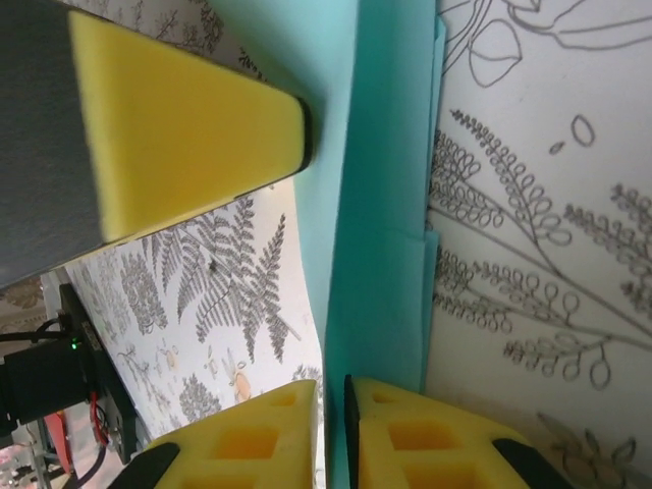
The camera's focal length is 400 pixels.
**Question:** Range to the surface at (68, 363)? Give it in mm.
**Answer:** 345 millimeters

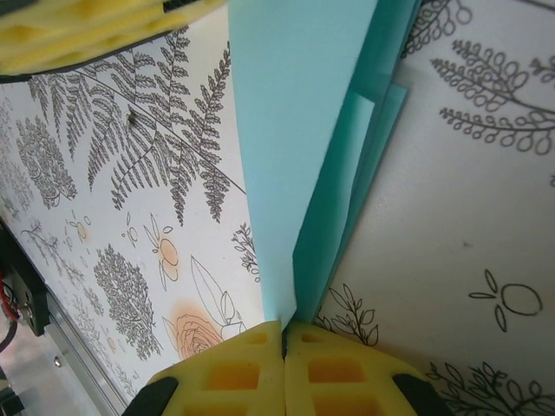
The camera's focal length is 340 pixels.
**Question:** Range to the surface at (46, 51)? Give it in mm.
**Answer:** 58 millimeters

